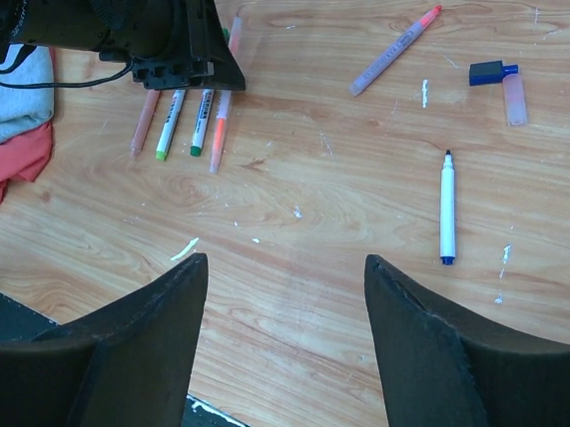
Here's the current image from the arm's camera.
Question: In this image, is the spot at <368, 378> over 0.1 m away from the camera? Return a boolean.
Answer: True

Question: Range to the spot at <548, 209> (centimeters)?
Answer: Close to 26.3 cm.

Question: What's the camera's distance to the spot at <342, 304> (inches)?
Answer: Looks like 11.6 in.

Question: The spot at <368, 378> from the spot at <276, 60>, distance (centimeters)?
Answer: About 29.7 cm, straight-line.

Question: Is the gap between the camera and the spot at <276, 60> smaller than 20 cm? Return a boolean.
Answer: False

